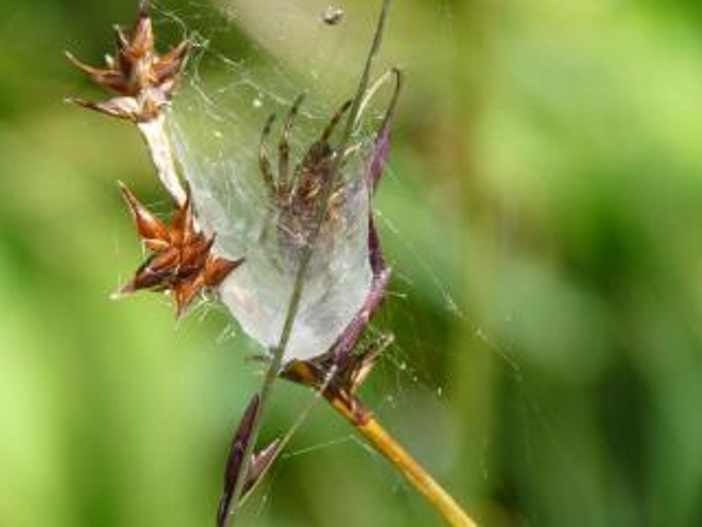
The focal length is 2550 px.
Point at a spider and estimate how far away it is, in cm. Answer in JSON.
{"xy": [303, 178], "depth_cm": 18.5}
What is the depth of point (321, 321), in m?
0.190
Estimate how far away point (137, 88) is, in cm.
17.5
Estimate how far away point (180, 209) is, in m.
0.174
